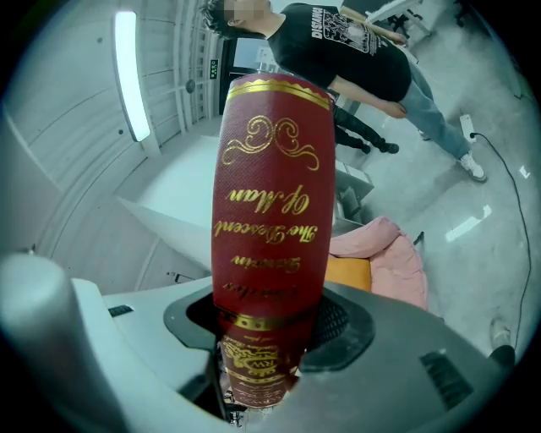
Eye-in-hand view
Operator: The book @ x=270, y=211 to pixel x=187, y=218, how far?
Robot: ~3.9ft
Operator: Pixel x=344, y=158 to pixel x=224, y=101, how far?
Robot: ~8.7ft
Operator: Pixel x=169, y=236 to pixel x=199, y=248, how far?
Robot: ~1.6ft
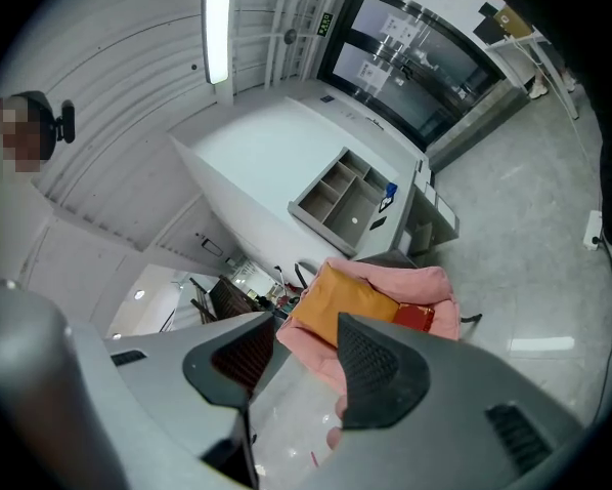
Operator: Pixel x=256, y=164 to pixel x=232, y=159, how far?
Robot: ~0.7ft
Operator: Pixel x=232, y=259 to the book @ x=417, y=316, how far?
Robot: ~19.1ft
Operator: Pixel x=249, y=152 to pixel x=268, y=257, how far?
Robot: ~6.7ft
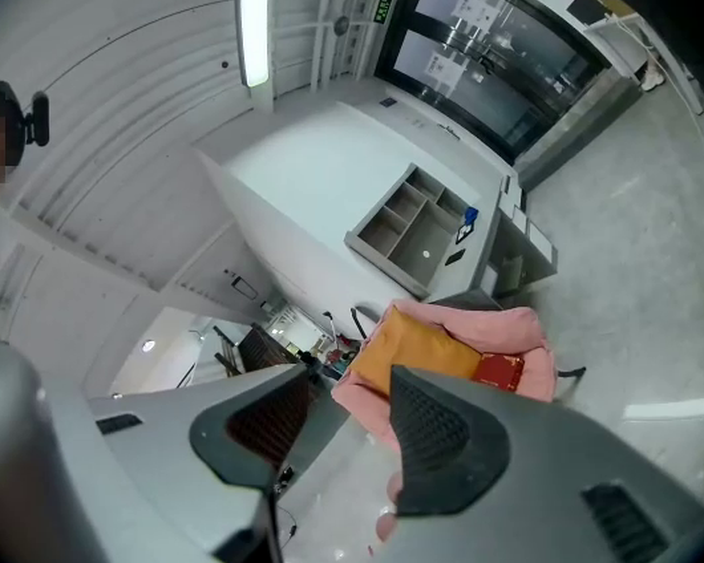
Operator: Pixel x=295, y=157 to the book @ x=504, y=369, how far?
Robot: ~5.7ft
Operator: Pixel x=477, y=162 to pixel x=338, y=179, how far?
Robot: ~5.6ft
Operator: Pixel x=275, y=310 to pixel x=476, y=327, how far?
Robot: ~18.7ft
